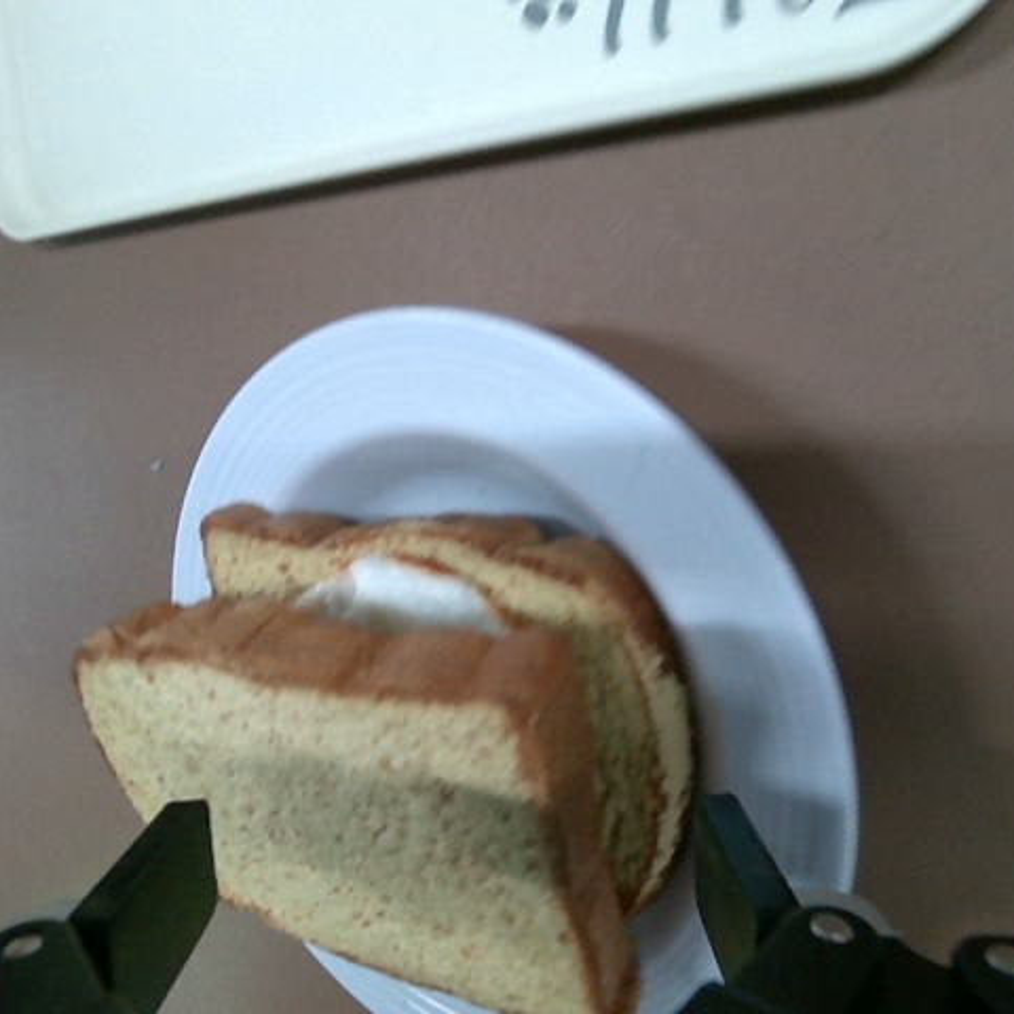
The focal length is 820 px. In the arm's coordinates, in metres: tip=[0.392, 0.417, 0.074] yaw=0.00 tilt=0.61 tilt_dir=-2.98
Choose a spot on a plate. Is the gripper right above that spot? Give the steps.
Plate: pixel (412, 410)
Spot straight below the gripper: (455, 807)
Gap right in the image ≈ -0.046 m
Gap up in the image ≈ 0.074 m
Image right, in the arm's axes = (cos(yaw), sin(yaw)) = (cos(0.00), sin(0.00)) = (1.000, 0.000)
Image up, in the arm's axes = (-sin(yaw), cos(yaw)) = (0.000, 1.000)
Move = gap right × image right + gap up × image up = -0.046 × (1.000, 0.000) + 0.074 × (0.000, 1.000) = (-0.046, 0.074) m
Goal = tip + move = (0.392, 0.417) + (-0.046, 0.074) = (0.346, 0.491) m
Length of the move = √((-0.046)² + 0.074²) = 0.087 m
Lined up (within 0.02 m)? 0.087 ≥ 0.02, so no
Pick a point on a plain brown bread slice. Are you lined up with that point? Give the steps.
Plain brown bread slice: pixel (393, 782)
Spot straight below the gripper: (455, 807)
Gap right in the image ≈ -0.013 m
Gap up in the image ≈ 0.003 m
Image right, in the arm's axes = (cos(yaw), sin(yaw)) = (cos(0.00), sin(0.00)) = (1.000, 0.000)
Image up, in the arm's axes = (-sin(yaw), cos(yaw)) = (0.000, 1.000)
Move = gap right × image right + gap up × image up = -0.013 × (1.000, 0.000) + 0.003 × (0.000, 1.000) = (-0.013, 0.003) m
Goal = tip + move = (0.392, 0.417) + (-0.013, 0.003) = (0.379, 0.420) m
Length of the move = √((-0.013)² + 0.003²) = 0.013 m
Lined up (within 0.02 m)? 0.013 < 0.02, so yes
